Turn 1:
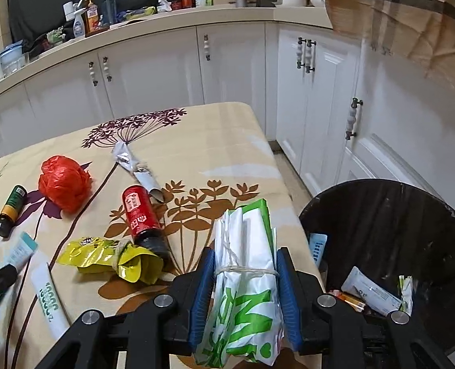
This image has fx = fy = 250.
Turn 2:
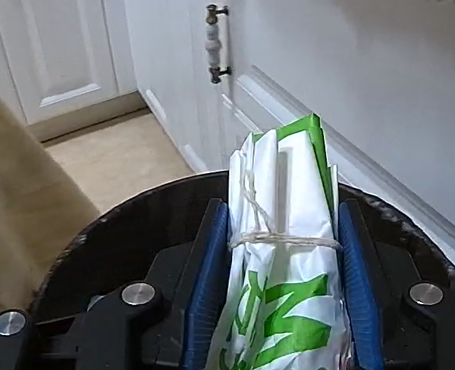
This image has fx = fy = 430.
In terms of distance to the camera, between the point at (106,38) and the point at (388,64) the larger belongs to the point at (106,38).
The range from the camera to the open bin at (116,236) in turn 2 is 323 mm.
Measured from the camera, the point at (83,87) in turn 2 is 1190 mm away.
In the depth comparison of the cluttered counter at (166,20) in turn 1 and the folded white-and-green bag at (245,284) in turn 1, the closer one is the folded white-and-green bag.
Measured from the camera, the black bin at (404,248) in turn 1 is 301 mm away.
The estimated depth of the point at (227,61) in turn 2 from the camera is 589 mm.
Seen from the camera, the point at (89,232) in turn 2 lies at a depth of 307 mm.
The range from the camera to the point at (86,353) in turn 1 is 49 mm.
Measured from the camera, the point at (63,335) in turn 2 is 81 mm away.
